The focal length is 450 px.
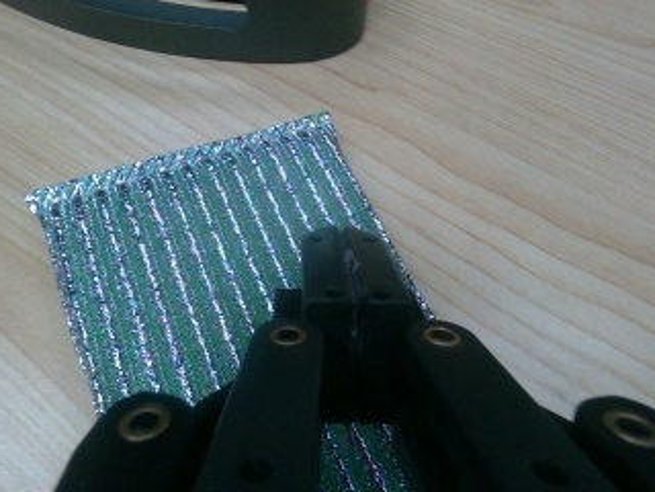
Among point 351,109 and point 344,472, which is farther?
point 351,109

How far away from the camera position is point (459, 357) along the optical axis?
0.227ft

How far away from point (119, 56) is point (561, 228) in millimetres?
169

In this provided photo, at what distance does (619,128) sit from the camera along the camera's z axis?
17.4 centimetres

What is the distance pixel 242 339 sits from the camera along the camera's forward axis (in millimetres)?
98

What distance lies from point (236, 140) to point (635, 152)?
0.469 ft

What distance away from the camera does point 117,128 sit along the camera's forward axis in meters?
0.148

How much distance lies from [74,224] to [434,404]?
111 millimetres

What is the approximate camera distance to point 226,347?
9.7 centimetres

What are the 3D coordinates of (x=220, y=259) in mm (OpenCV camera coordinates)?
(-28, 3, 113)

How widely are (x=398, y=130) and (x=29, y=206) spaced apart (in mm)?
124

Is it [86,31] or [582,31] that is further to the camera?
[582,31]

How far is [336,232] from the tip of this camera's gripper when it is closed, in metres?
0.010

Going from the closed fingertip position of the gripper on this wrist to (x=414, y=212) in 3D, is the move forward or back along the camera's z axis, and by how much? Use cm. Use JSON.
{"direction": "forward", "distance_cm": 3.3}

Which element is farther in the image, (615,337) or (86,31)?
(86,31)

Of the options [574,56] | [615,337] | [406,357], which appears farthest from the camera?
[574,56]

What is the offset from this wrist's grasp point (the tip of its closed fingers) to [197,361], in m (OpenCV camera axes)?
(-0.028, 0.019, -0.019)

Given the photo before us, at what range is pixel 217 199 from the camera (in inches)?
4.97

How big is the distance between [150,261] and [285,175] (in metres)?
0.049

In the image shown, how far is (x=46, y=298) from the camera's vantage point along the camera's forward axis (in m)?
0.119

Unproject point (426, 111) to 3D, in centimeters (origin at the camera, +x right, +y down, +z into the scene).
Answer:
(3.6, -4.9, 16.6)

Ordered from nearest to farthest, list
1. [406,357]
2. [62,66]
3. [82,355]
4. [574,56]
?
[406,357] < [82,355] < [62,66] < [574,56]

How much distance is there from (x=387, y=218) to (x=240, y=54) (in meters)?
0.085

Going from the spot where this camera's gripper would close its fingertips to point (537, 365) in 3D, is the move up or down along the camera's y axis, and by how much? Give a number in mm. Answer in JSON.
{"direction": "down", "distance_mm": 27}

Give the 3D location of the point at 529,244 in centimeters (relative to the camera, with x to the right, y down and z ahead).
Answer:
(6.3, 0.0, 14.5)

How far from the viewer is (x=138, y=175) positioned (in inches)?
5.00

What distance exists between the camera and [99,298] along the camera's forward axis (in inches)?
4.72
